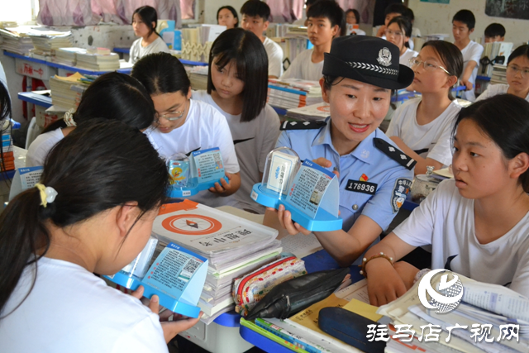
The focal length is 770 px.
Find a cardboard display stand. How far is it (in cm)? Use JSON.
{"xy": [167, 277], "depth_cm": 145.0}
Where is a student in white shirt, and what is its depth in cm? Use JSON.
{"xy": [242, 106], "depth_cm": 244.5}
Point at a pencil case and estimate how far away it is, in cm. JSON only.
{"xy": [264, 282], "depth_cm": 150.6}
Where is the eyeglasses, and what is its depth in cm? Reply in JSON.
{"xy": [426, 65], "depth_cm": 264.6}
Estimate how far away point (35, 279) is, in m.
1.242
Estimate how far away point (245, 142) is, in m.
2.477
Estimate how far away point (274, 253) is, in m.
1.592
